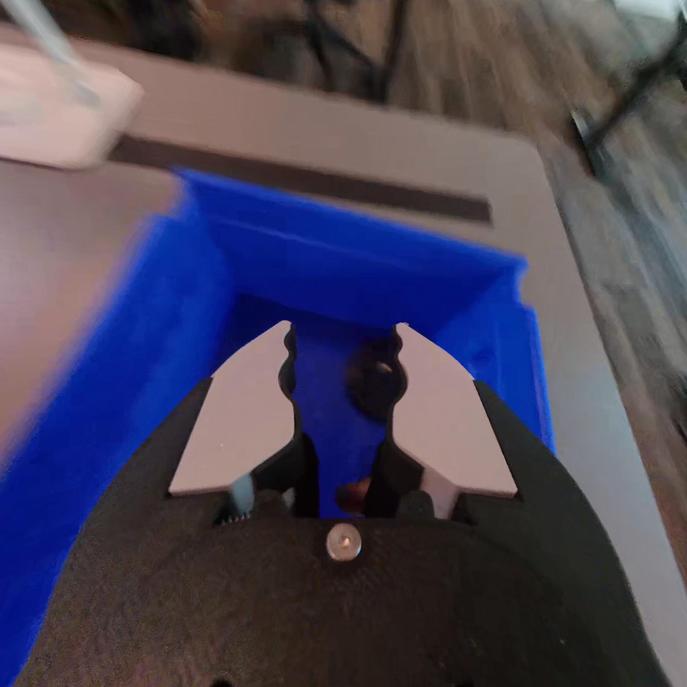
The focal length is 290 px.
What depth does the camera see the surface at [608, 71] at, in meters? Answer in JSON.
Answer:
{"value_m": 2.246}
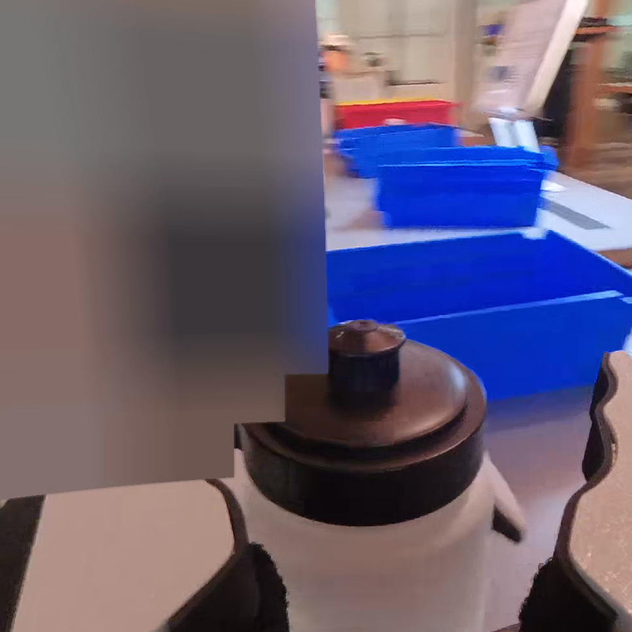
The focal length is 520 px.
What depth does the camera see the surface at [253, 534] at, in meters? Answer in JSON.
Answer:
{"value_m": 0.140}
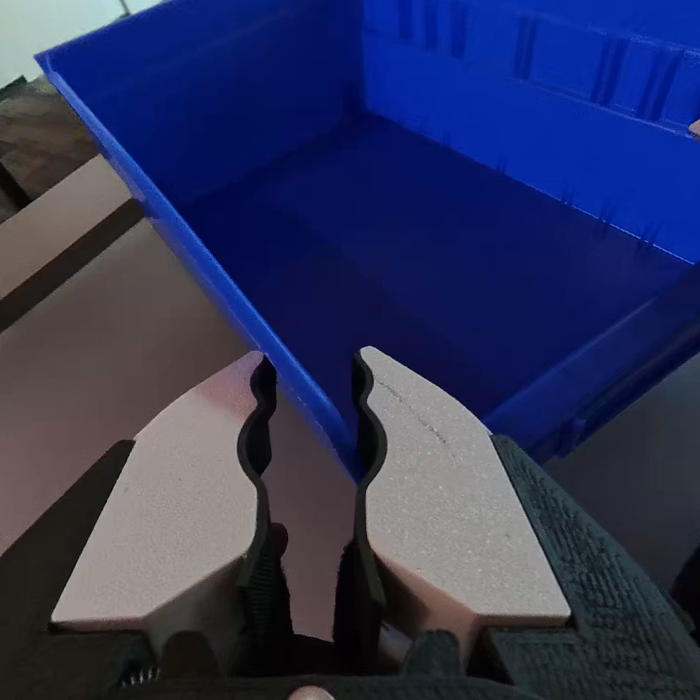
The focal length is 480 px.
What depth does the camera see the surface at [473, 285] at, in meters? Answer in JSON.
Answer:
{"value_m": 0.249}
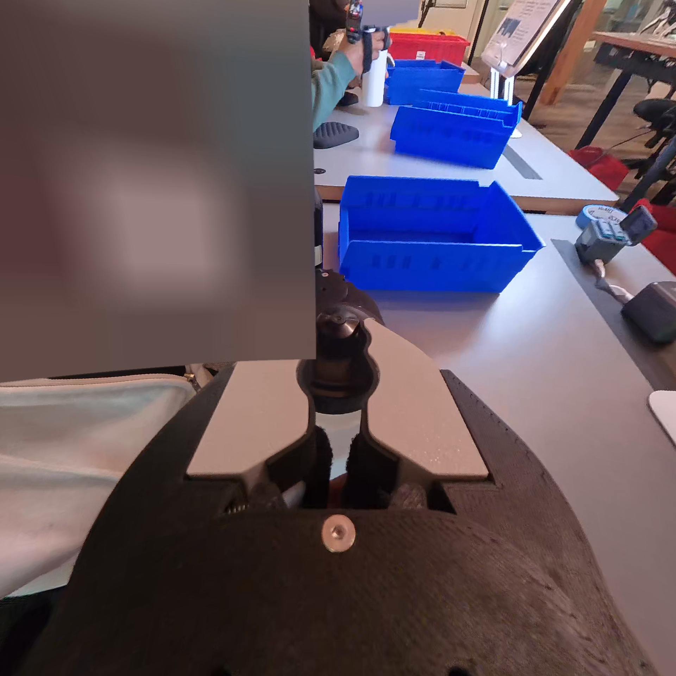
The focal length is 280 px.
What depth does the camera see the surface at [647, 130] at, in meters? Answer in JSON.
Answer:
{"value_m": 2.892}
